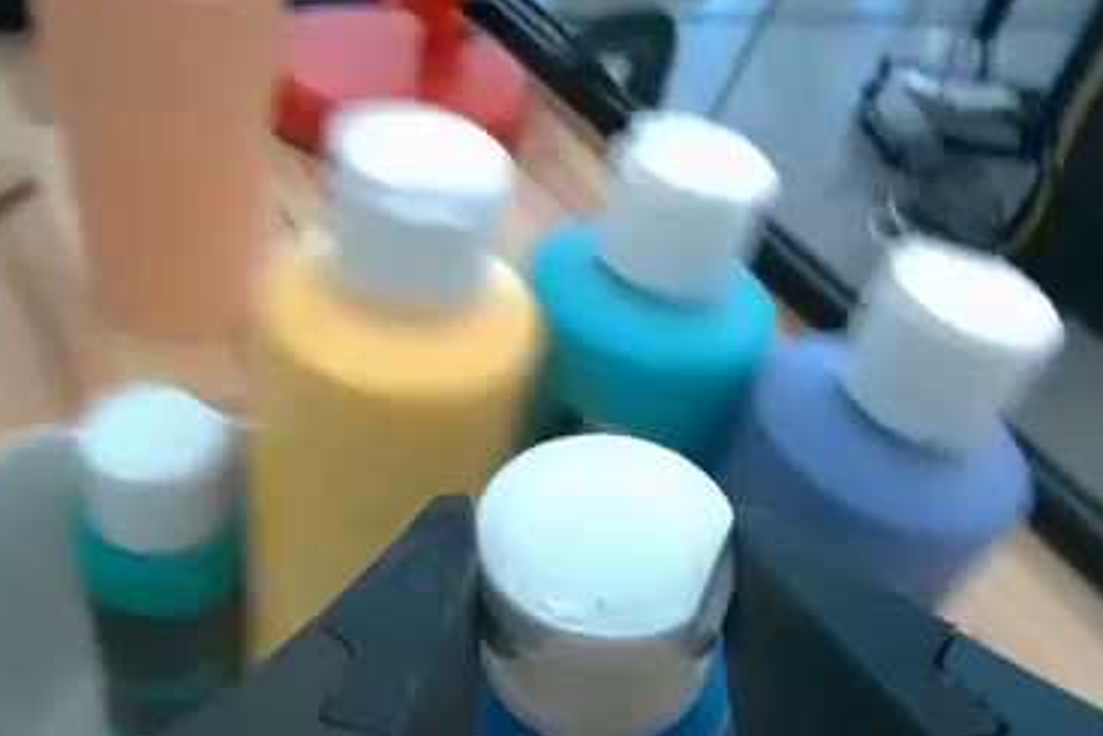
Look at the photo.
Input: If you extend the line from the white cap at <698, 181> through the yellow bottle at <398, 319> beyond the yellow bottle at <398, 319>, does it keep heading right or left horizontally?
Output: Left.
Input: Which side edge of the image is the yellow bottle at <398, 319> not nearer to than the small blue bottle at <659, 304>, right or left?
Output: Right.
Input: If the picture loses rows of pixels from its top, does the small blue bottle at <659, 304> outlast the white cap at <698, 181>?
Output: Yes.
